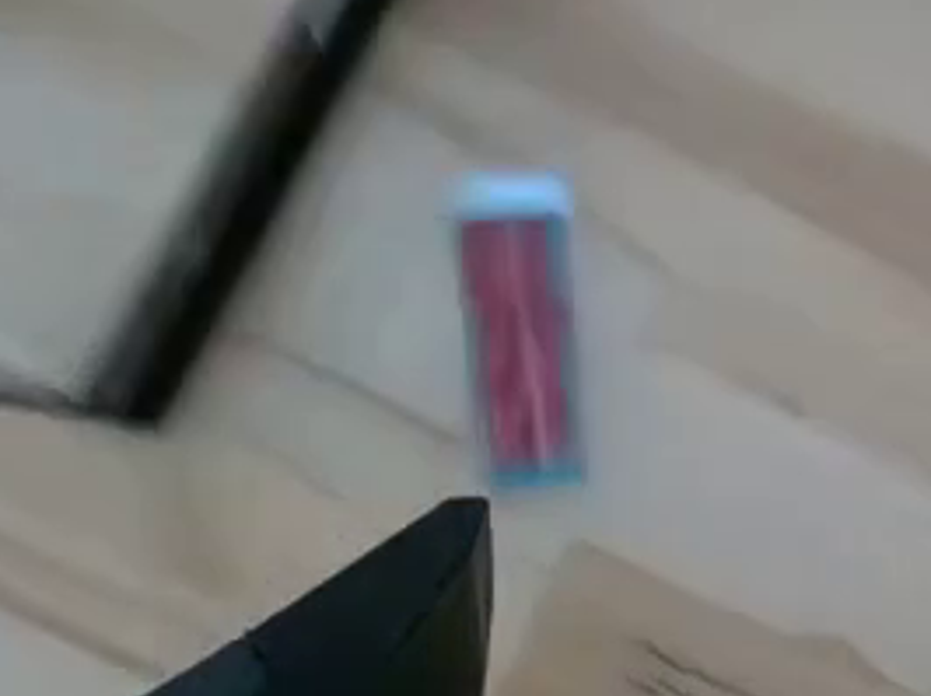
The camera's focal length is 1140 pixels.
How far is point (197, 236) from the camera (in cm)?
20.7
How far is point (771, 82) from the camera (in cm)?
26.4
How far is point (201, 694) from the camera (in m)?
0.07
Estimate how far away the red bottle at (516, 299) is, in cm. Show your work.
Real size ≈ 6.7 cm
Edge pixels: (511, 171), (524, 485)
Size in pixels = √((524 - 511)² + (485 - 171)²) = 314 px
Distance = focal length × real size / size in pixels = 1140 × 6.7 / 314 = 24.3 cm
